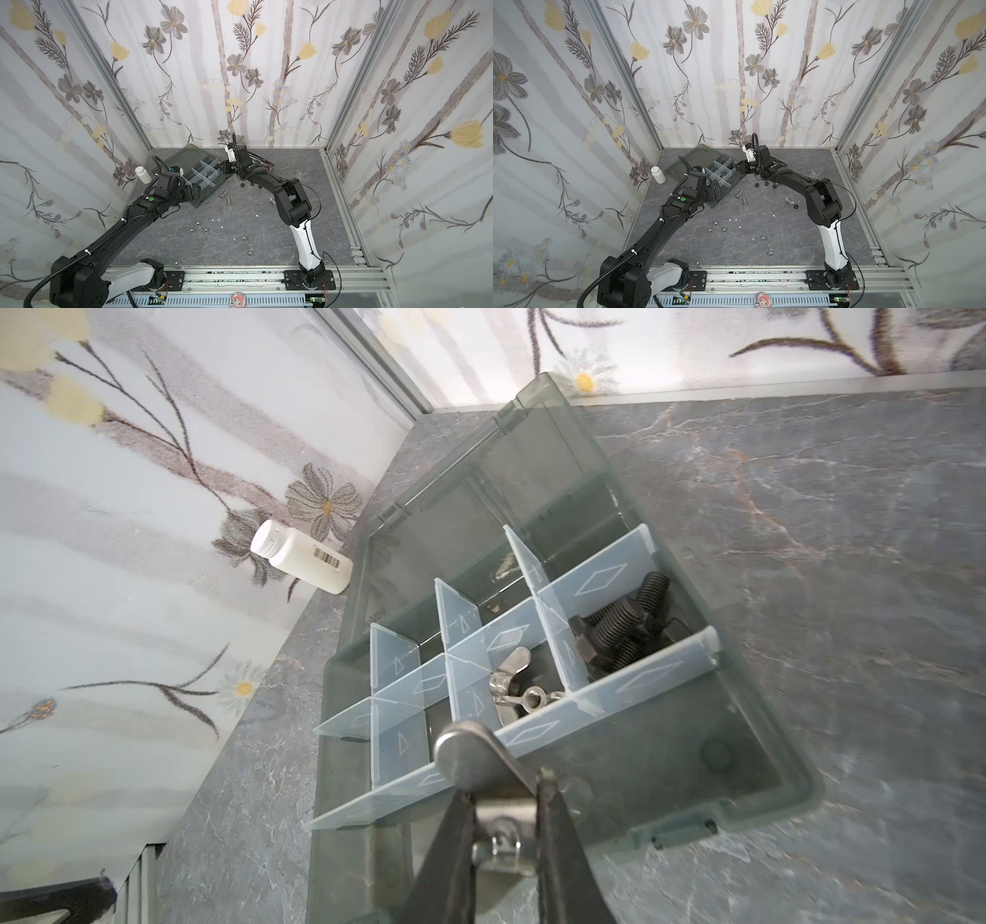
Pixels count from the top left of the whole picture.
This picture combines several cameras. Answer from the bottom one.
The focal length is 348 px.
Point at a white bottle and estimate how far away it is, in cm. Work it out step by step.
Pixel: (304, 555)
Opposite edges: (292, 576), (312, 538)
Size in the image = sqrt((312 - 292)**2 + (576 - 538)**2) = 43 px
Actual size ~ 4.9 cm
Depth = focal length * actual size / size in the image = 348 * 4.9 / 43 = 39.7 cm
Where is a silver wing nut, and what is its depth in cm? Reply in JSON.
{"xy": [468, 756], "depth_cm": 8.3}
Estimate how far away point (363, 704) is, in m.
0.265
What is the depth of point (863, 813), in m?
0.147
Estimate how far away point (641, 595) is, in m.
0.213
